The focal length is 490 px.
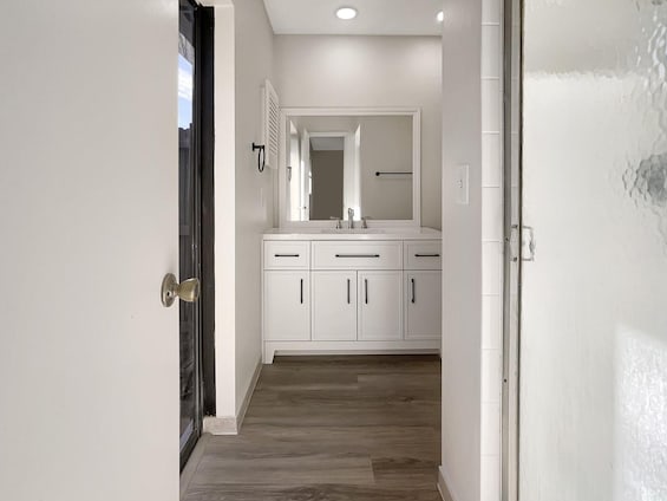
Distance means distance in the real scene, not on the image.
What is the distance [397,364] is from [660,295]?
8.47 ft

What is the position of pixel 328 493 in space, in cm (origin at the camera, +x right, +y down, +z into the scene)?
(-2, 88, 178)

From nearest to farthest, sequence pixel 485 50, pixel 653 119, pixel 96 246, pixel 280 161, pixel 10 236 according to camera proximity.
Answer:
pixel 10 236 < pixel 96 246 < pixel 653 119 < pixel 485 50 < pixel 280 161

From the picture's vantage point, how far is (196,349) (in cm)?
222

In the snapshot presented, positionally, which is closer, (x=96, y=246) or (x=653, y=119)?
(x=96, y=246)

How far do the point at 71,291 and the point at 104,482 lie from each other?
27cm

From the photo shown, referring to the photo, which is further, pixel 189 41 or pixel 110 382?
pixel 189 41

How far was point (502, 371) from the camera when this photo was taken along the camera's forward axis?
1.35 meters

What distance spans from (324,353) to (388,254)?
2.77ft

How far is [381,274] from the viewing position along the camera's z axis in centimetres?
341

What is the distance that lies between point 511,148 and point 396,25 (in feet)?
9.21

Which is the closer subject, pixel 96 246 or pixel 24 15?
pixel 24 15

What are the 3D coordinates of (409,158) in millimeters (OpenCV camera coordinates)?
(618, -749, 3977)

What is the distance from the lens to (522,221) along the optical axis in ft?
4.08

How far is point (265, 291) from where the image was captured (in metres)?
3.36

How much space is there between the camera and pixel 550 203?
1.15 metres

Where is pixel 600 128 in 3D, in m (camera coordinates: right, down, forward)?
(0.53, -0.24, 0.97)

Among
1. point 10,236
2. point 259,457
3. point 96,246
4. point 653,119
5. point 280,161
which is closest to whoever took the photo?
point 10,236

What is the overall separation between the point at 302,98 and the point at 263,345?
197 centimetres

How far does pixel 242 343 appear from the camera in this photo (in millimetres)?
2531

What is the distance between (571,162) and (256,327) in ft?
7.75

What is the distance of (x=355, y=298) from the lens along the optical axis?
3.41m

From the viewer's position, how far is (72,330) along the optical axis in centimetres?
56
